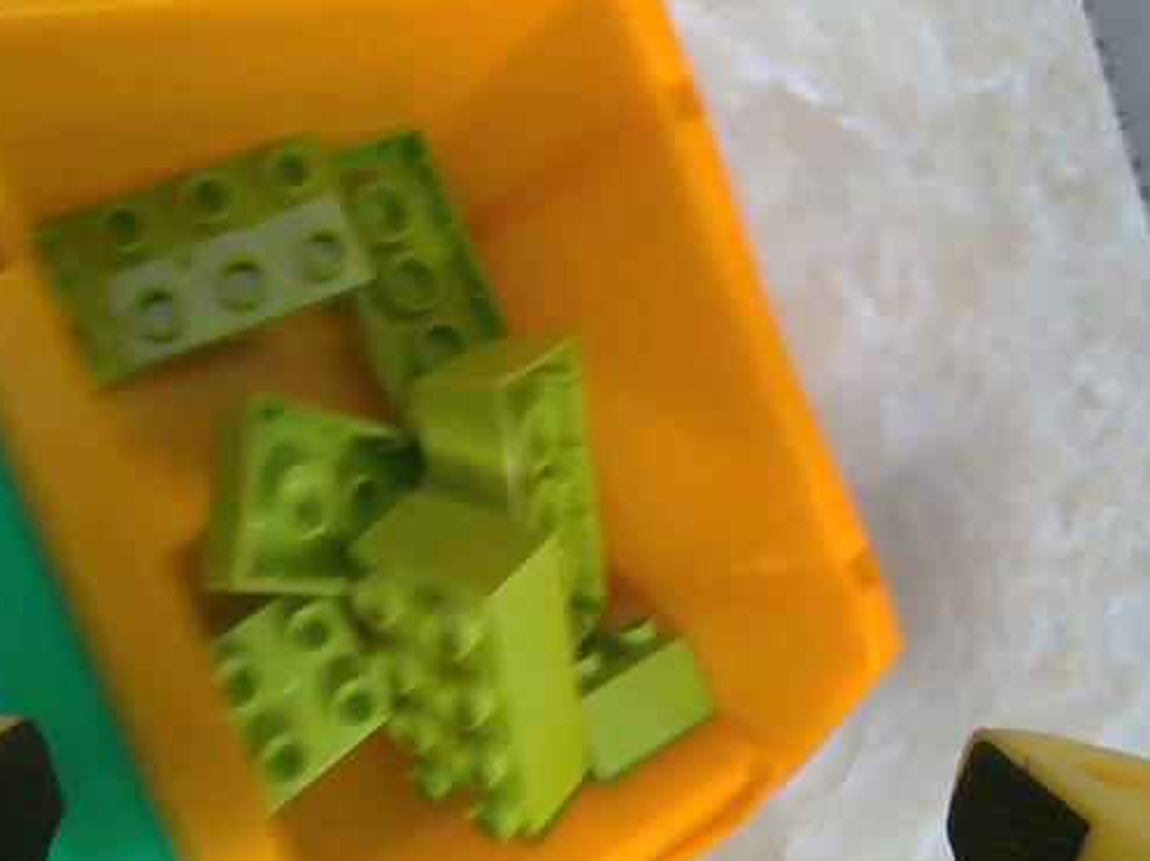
the on-screen vertical direction for getting the lime brick at (x=457, y=596) to the orange bin at (x=45, y=77) is up
The side of the image the lime brick at (x=457, y=596) must move toward to reach the orange bin at (x=45, y=77) is the left.
